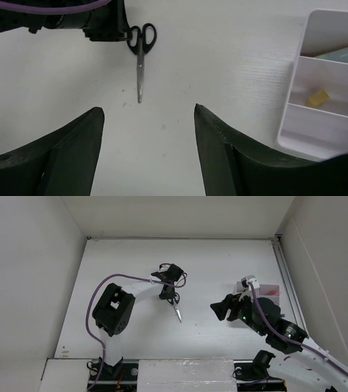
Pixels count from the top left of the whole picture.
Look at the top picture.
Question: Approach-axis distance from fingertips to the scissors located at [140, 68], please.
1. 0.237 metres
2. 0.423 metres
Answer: 1

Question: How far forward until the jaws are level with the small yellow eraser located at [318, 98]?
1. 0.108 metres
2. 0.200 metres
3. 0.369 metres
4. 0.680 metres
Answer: 1

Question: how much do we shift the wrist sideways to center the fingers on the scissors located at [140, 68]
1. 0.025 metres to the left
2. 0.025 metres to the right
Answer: 1

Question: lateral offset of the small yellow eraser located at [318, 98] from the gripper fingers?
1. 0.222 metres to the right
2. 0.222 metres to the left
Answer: 1

